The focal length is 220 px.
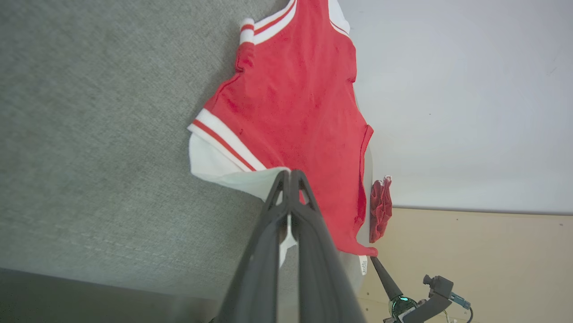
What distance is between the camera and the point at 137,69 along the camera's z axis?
0.436ft

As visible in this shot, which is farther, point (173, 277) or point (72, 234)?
point (173, 277)

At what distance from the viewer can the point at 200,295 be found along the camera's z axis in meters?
0.177

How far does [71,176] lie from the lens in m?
0.109

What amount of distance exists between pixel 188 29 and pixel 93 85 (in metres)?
0.085

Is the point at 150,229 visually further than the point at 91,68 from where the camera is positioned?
Yes

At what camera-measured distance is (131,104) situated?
0.131 meters

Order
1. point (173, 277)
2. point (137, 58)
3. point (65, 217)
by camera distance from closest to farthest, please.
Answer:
point (65, 217), point (137, 58), point (173, 277)

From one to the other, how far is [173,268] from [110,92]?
0.410 feet

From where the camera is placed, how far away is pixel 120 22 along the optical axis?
0.124 m

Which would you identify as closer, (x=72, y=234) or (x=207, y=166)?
(x=72, y=234)

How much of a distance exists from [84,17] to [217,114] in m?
0.089

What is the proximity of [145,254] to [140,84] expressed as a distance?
11.2 centimetres

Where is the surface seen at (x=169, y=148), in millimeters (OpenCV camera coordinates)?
(-85, -16, 153)

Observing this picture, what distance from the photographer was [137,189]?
0.446 ft

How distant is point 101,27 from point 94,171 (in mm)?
82

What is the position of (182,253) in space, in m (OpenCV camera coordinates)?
(-0.081, 0.063, 0.163)

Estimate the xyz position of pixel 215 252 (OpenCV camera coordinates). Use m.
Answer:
(-0.064, 0.072, 0.188)

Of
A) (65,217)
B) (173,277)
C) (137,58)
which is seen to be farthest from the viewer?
(173,277)

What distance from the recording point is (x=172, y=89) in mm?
153

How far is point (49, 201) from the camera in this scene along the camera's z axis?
0.101 m

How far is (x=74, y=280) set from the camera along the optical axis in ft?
0.362

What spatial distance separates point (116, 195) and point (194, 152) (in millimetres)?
59
